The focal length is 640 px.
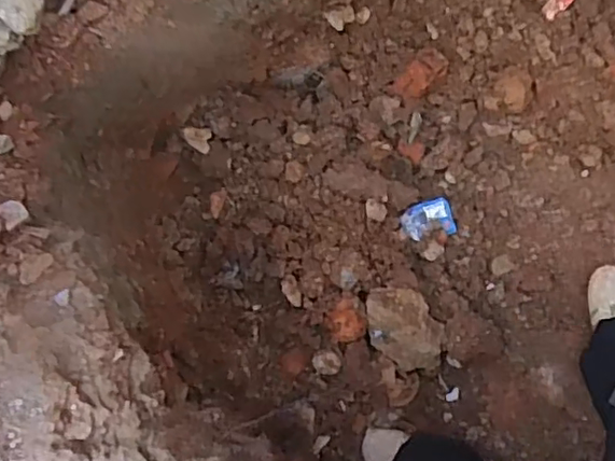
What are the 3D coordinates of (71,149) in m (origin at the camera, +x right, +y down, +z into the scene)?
(-0.348, -0.120, 0.938)

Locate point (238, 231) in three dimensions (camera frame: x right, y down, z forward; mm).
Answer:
(-134, 1, 1240)

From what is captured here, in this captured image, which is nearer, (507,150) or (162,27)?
(162,27)

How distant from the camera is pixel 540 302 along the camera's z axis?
124.1cm

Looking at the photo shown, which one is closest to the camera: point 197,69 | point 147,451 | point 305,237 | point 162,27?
point 147,451

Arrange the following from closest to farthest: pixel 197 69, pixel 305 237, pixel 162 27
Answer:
pixel 162 27 → pixel 197 69 → pixel 305 237

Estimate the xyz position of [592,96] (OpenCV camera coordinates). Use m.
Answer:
(0.542, -0.255, 1.211)

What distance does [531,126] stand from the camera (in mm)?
1249

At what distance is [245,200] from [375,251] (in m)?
0.270

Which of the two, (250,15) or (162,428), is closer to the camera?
(162,428)

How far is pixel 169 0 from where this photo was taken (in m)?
0.890

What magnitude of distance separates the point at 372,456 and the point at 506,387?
0.977 ft

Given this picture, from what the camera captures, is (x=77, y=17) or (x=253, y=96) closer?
(x=77, y=17)

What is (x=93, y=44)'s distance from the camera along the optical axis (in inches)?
35.17

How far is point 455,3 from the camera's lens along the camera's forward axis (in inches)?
49.24

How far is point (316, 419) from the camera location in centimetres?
121.3

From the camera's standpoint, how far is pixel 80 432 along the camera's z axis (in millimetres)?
729

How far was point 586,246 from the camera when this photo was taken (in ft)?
3.994

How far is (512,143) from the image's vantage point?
125.2 cm

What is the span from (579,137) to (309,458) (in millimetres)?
773

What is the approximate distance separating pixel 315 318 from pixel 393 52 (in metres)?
0.543

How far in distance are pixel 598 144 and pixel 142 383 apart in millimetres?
918

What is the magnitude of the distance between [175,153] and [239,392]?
469 mm
